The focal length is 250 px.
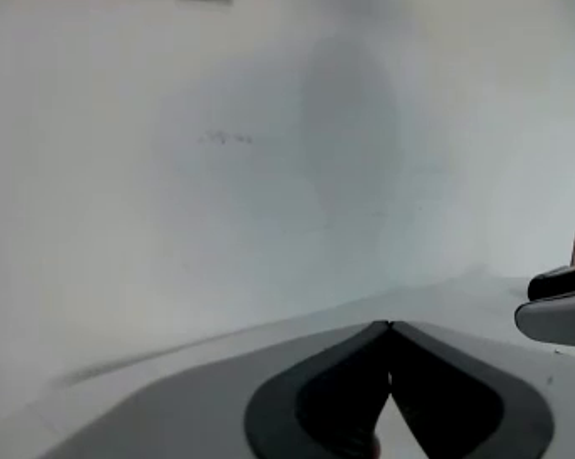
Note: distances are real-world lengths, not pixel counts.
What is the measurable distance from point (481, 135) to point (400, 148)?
0.278 metres

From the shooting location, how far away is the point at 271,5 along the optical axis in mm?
345

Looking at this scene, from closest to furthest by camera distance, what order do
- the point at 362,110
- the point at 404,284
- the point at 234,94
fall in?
1. the point at 234,94
2. the point at 362,110
3. the point at 404,284

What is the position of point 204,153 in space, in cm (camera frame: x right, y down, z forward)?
(-12.9, -11.0, 39.0)

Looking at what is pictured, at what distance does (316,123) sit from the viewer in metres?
0.410

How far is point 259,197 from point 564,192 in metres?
1.236

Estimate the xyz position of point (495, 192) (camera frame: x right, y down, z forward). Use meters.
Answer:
(0.570, -0.097, 0.538)

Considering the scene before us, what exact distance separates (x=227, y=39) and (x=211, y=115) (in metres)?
0.123

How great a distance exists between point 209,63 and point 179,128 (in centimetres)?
10.8

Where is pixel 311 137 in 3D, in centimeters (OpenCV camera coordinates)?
(3.5, -15.6, 41.5)

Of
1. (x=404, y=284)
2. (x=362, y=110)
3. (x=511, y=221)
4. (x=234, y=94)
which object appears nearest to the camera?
(x=234, y=94)

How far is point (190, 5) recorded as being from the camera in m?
0.326

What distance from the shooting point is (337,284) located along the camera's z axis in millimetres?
485

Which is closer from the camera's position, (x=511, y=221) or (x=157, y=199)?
(x=157, y=199)

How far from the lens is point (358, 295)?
0.501m

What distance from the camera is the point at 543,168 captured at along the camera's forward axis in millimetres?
579

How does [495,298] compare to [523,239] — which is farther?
[523,239]

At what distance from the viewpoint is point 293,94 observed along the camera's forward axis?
39.2 cm

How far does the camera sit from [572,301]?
8.6cm

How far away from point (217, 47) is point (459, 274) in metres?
0.729

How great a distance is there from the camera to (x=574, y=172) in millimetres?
650

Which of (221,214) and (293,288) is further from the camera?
(293,288)

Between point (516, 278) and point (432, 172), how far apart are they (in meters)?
0.354
